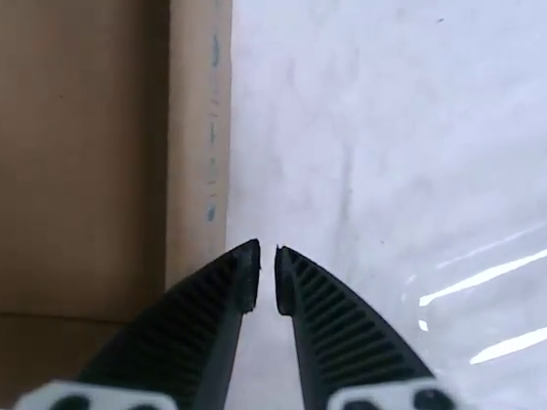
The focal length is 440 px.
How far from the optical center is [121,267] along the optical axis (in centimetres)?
16.5

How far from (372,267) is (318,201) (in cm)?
3.0

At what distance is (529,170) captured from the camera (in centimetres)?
14.7

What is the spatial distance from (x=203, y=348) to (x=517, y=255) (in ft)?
0.371

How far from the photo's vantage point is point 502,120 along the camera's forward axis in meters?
0.146

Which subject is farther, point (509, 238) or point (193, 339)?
point (509, 238)

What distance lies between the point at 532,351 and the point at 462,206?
5.7 centimetres

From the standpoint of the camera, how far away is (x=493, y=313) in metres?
0.154

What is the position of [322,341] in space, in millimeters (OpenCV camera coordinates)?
(11, 30, 97)

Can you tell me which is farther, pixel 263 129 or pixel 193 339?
pixel 263 129

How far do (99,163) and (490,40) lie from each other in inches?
5.49

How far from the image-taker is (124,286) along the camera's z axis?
165 millimetres

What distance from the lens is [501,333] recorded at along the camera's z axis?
154 mm

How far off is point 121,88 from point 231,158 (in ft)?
0.149

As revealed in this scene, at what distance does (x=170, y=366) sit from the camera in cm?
8.9

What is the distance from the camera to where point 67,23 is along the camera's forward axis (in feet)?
0.504

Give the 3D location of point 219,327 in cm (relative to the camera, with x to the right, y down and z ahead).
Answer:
(-1.2, 2.8, 10.0)

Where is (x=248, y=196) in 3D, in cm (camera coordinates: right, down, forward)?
(-0.9, -0.3, 15.8)

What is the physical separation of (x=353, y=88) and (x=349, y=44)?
1.4 centimetres

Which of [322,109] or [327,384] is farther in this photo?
[322,109]

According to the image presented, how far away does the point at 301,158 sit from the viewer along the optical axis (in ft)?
0.504
